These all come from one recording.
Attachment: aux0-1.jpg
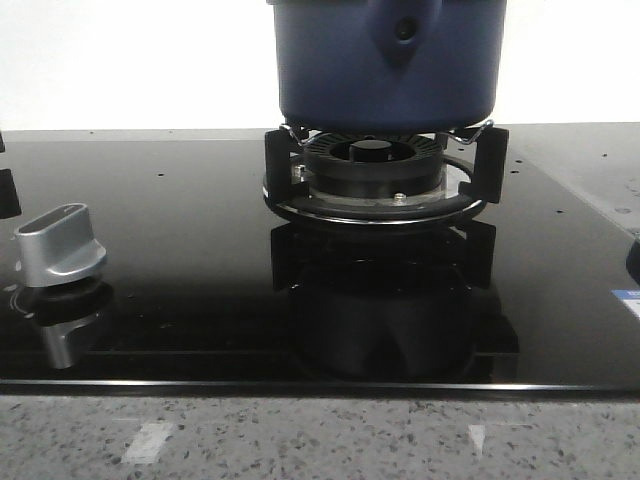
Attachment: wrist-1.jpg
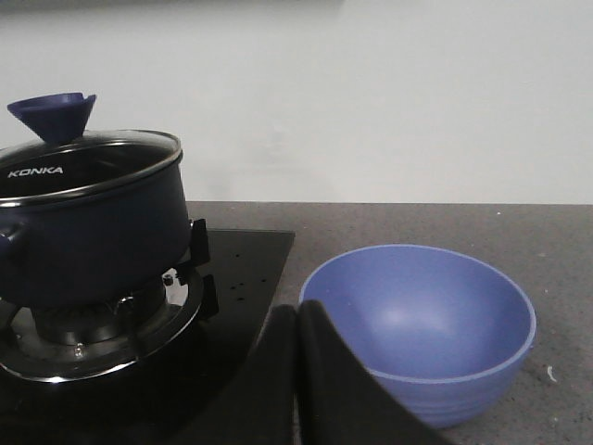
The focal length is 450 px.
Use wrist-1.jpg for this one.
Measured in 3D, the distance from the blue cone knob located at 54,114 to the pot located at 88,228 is 9.6 cm.
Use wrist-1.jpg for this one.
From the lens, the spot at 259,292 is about 43.9 cm away.
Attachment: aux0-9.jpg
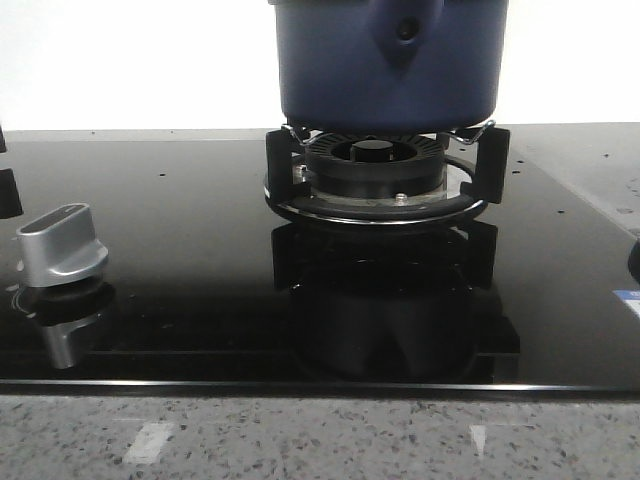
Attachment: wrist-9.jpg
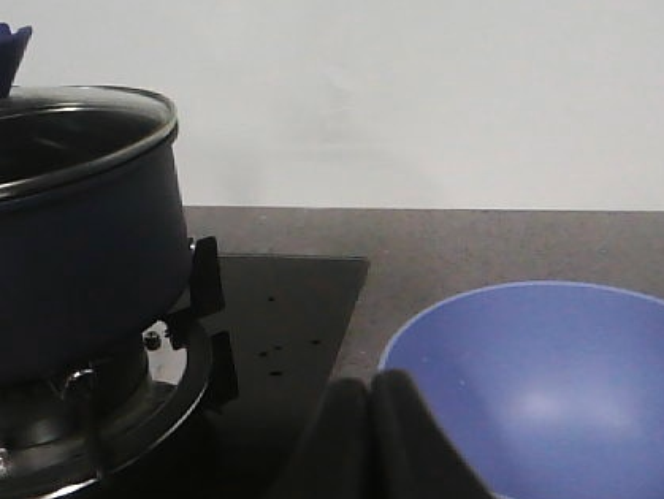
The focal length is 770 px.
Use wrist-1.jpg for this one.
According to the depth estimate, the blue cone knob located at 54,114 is 33.8 cm from the camera.
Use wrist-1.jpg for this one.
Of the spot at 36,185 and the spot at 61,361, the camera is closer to the spot at 36,185.
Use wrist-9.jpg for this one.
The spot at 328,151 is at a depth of 63.8 cm.
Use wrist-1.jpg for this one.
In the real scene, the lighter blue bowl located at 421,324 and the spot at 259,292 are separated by 15.5 cm, point to point.
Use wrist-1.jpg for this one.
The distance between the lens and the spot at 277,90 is 59.1 cm.
